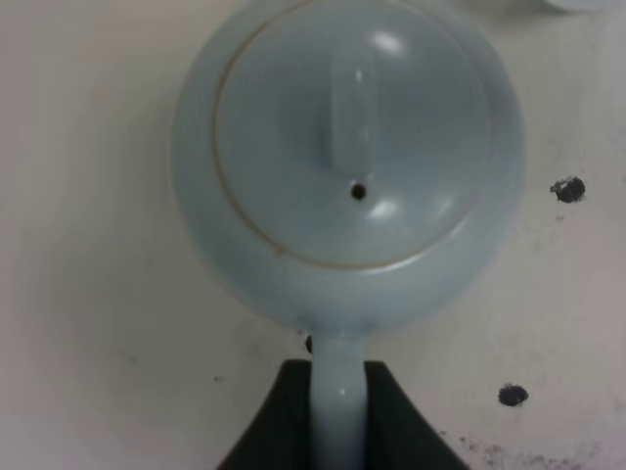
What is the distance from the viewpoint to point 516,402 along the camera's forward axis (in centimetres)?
22.0

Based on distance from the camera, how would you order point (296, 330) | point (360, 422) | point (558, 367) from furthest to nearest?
point (296, 330), point (558, 367), point (360, 422)

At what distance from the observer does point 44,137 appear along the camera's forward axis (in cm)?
27.8

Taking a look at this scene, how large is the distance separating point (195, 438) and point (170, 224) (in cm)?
9.3

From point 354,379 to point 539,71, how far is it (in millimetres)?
162

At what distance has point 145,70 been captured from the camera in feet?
0.866

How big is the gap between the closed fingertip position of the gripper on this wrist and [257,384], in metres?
0.132

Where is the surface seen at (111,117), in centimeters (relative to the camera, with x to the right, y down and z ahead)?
(-9.3, -5.5, 26.9)

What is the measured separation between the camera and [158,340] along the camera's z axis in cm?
26.2

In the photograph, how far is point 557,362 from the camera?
216 millimetres

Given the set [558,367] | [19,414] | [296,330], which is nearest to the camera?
[558,367]

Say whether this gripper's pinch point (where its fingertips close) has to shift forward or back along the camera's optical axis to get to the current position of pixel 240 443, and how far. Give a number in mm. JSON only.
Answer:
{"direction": "back", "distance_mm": 34}

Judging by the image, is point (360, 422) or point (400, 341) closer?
point (360, 422)

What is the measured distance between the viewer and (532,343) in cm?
21.9

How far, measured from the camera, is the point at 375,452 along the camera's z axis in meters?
0.094

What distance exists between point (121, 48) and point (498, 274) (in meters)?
0.189

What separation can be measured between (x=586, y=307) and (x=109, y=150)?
20.8 centimetres

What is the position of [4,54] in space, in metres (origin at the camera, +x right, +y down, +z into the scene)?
(-0.150, -0.088, 0.285)

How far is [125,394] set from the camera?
0.267 meters

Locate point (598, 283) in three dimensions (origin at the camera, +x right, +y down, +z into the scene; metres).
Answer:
(0.099, 0.016, 0.213)

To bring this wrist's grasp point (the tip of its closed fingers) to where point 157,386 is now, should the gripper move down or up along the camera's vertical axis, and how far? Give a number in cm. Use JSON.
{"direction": "down", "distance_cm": 3.4}

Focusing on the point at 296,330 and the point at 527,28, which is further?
the point at 296,330

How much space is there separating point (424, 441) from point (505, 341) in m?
0.142

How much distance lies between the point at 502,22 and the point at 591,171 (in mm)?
64

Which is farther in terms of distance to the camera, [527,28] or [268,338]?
[268,338]

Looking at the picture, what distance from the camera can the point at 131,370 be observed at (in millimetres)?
266

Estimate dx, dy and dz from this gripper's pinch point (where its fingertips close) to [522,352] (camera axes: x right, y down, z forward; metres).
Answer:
(0.072, 0.011, 0.096)
